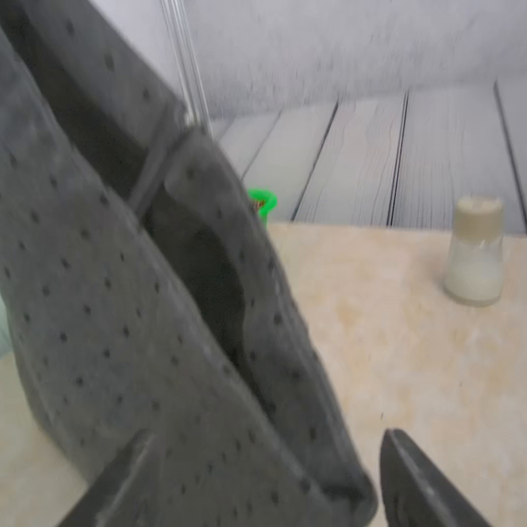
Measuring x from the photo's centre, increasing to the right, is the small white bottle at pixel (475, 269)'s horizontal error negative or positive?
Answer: Positive
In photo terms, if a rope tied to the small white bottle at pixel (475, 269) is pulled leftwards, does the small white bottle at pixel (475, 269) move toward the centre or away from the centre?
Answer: Toward the centre
